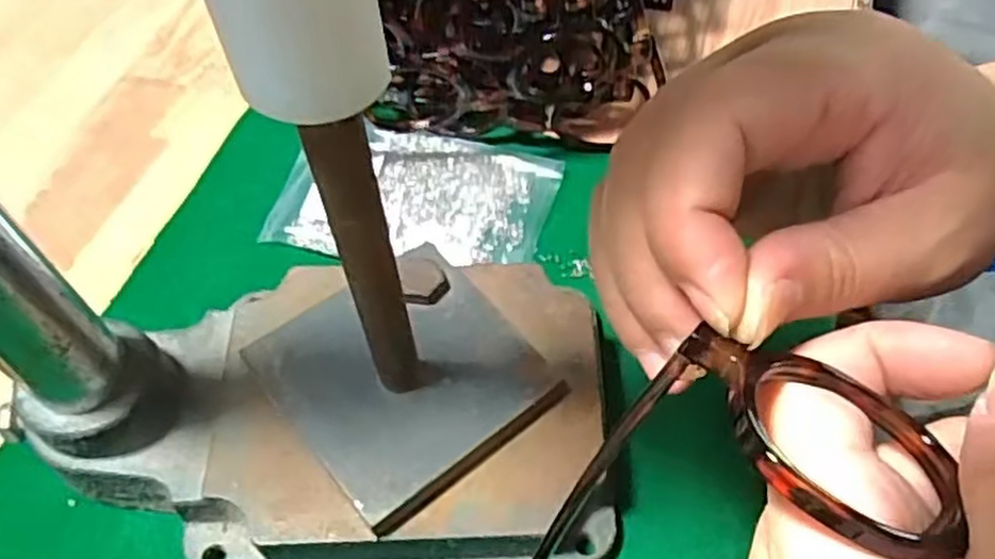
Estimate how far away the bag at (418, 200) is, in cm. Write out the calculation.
Opposite edges: (284, 184), (550, 214)
Actual size ≈ 11.9 cm
Size in the image = √((550 - 284)² + (214 - 184)²) = 268 px
Focal length ≈ 770 px
Depth = focal length · actual size / size in the image = 770 · 11.9 / 268 = 34.2 cm
